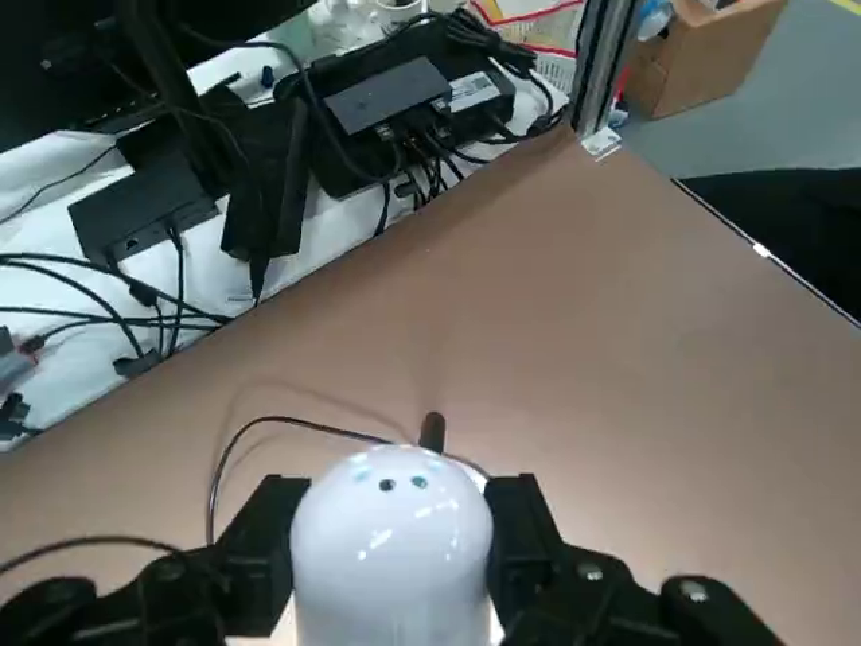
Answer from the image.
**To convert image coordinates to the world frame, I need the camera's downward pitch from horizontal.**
~61 deg

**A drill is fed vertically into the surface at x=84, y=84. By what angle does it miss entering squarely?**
~77 deg

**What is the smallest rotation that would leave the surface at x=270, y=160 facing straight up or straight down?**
~14 deg

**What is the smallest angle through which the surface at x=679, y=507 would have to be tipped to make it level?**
~0 deg

